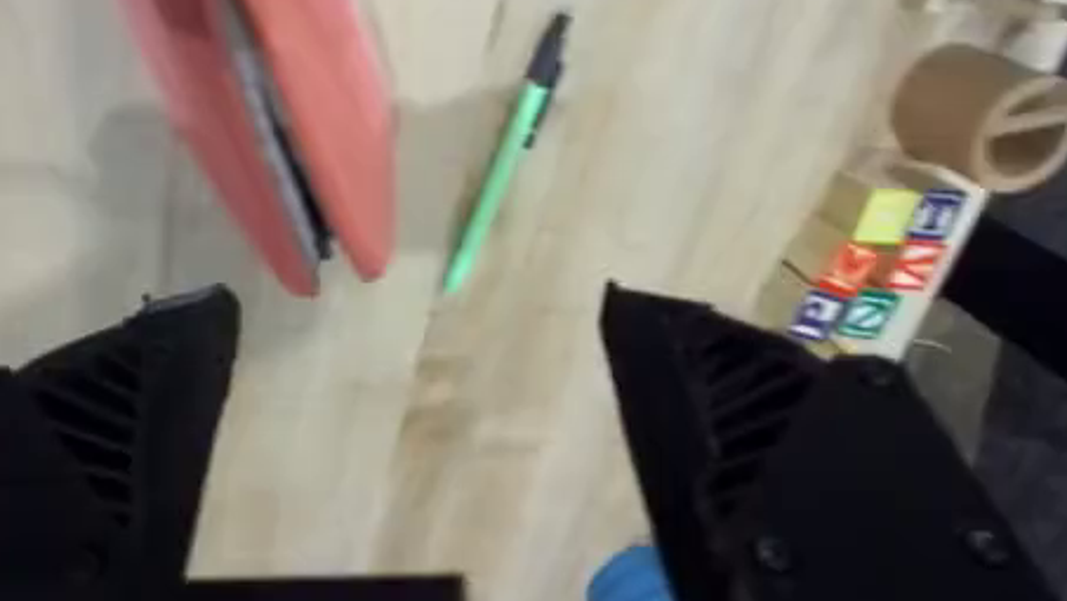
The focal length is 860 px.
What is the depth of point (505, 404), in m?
0.49
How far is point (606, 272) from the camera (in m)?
0.46
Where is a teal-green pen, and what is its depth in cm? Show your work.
Location: (542, 74)
Edge pixels: (456, 292), (567, 14)
Span in pixels = √((567 − 456)² + (292 − 14)²) = 299 px
Real span ≈ 14.4 cm
Distance = focal length × real span ÷ span in pixels = 860 × 14.4 ÷ 299 = 41.4 cm
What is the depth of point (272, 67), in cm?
28.1
